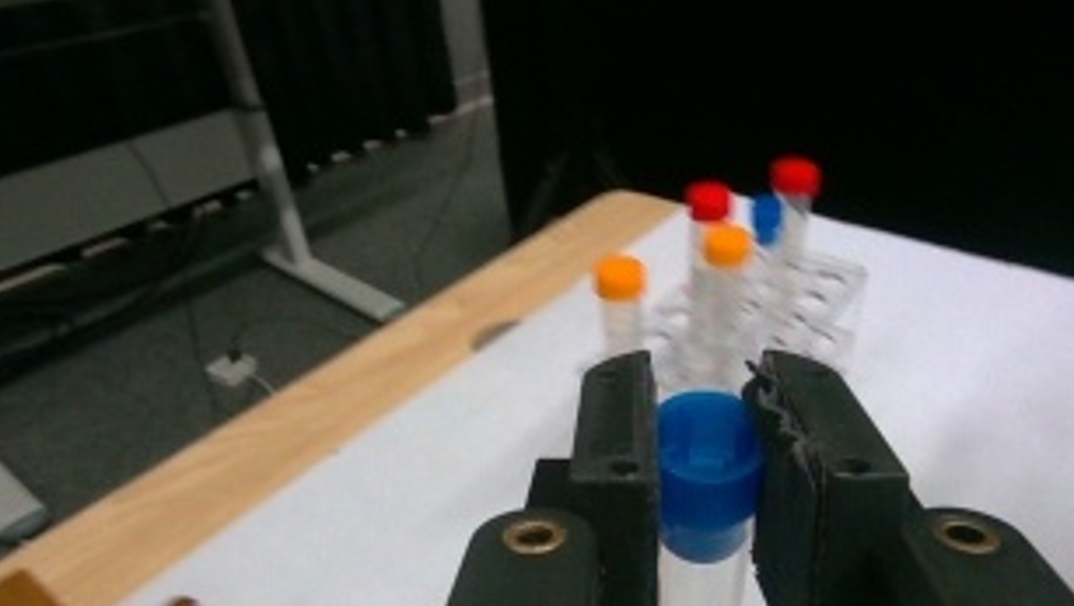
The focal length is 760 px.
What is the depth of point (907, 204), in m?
1.113
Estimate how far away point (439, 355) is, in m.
0.511
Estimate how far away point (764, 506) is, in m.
0.090
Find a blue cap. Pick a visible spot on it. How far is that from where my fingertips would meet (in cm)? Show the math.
Where the fingertips would meet: pixel (698, 444), depth ~ 11.4 cm
Blue cap: pixel (708, 436), depth ~ 9.3 cm
Ahead = object depth - fingertip depth = 9.3 - 11.4 = -2.1 cm
Right of the fingertips ~ 0.0 cm
Down from the fingertips ~ -0.2 cm
Total distance = sqrt(ahead**2 + right**2 + down**2) = sqrt((-2.1)**2 + 0.0**2 + (-0.2)**2) = 2.1 cm
